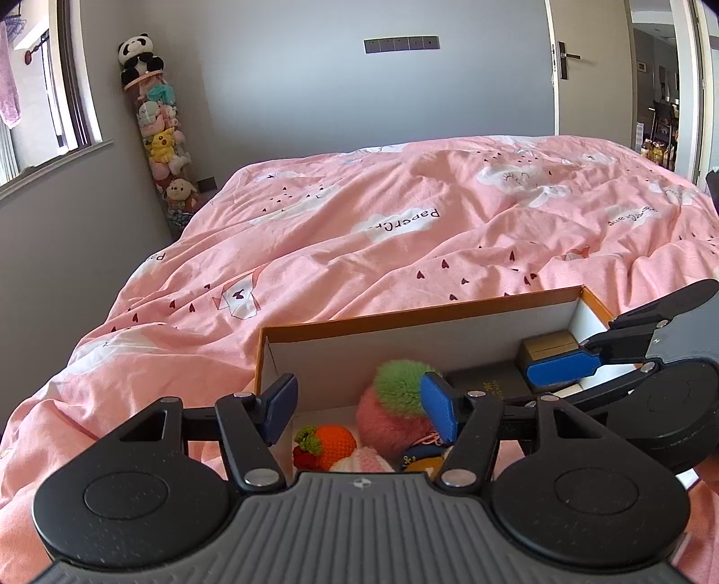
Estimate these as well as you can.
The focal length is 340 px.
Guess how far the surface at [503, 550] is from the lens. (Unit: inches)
roughly 1.5 in

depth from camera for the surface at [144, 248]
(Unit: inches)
roughly 64.8 in

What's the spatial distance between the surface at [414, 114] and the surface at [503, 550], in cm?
roughly 210.5 cm

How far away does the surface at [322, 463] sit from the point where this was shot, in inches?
roughly 9.4 in

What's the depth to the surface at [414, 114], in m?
roughly 1.773 m

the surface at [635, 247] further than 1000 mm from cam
no

